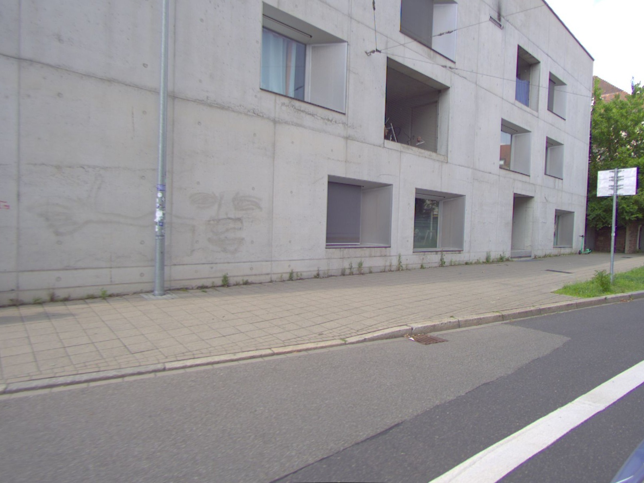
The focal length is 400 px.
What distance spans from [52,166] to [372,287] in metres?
6.54

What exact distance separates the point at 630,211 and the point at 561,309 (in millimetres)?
22561

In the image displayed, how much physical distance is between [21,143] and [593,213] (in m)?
29.2

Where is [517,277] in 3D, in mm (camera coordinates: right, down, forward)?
(5873, 1058, 11773)

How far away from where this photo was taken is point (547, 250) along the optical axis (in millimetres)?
20973

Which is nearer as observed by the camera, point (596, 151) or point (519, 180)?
point (519, 180)

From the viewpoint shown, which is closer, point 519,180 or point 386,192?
point 386,192

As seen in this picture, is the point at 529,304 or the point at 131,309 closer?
the point at 131,309

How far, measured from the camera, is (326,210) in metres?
10.8

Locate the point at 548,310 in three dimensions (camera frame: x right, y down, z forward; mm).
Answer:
(4689, 1380, 8087)

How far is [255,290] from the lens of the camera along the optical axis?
849 centimetres

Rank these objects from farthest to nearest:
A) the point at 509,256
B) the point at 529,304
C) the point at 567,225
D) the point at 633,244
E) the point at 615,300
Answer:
1. the point at 633,244
2. the point at 567,225
3. the point at 509,256
4. the point at 615,300
5. the point at 529,304

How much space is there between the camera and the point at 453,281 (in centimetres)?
1077

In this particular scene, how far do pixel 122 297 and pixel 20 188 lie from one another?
2316mm

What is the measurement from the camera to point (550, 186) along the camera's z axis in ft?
68.3

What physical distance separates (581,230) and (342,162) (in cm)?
2047

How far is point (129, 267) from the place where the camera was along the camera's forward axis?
776 cm

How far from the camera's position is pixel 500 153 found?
17.0 m

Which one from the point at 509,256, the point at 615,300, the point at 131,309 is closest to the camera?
the point at 131,309

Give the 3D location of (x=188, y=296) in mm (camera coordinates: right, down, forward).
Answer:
(-2507, 998, 7639)

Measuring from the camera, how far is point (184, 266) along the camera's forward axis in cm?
844

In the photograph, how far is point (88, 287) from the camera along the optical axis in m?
7.32

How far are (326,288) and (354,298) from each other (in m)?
1.09
